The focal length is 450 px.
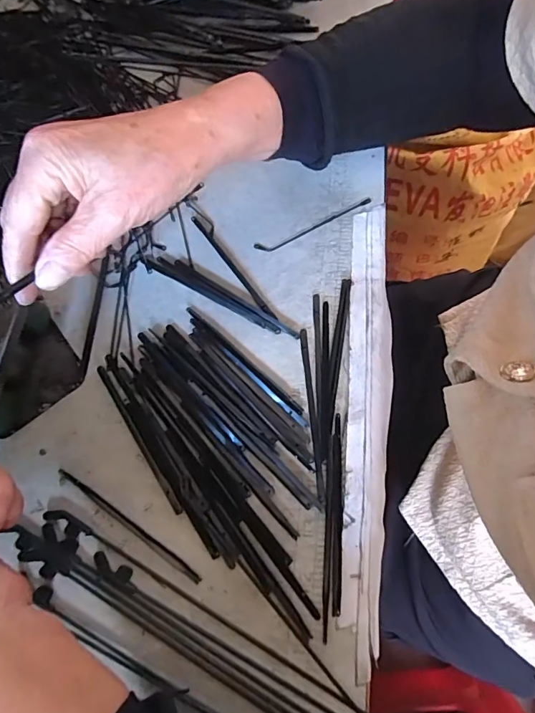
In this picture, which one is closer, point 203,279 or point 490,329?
point 490,329

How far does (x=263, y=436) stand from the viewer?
0.257 metres

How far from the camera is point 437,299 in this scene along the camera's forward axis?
446 millimetres

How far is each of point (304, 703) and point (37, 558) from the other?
153 millimetres

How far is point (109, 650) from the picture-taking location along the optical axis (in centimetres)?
23.4

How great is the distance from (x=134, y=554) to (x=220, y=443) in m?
0.071

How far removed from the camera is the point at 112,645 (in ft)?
0.769

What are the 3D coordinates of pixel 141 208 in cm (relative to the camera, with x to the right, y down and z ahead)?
(-6.3, -7.5, 23.1)

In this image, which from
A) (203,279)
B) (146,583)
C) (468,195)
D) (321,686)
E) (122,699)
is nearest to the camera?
(122,699)

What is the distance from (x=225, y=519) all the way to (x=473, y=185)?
1.782ft

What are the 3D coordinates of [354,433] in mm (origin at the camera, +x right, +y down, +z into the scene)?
(49, 43, 250)

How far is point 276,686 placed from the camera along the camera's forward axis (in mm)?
219

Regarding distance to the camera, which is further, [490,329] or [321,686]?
[490,329]

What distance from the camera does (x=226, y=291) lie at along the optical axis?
0.971 ft

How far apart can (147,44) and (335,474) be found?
1.241 ft

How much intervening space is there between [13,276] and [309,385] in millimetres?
168

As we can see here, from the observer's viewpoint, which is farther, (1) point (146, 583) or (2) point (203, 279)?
(2) point (203, 279)

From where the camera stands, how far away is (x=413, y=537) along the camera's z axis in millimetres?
349

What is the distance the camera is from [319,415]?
25.9 centimetres

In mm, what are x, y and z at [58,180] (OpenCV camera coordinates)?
(-100, -85, 223)

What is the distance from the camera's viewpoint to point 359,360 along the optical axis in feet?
0.867

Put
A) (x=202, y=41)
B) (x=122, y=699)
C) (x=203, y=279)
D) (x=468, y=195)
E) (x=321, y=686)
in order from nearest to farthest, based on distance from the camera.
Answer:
(x=122, y=699) → (x=321, y=686) → (x=203, y=279) → (x=202, y=41) → (x=468, y=195)

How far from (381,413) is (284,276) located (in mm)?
108
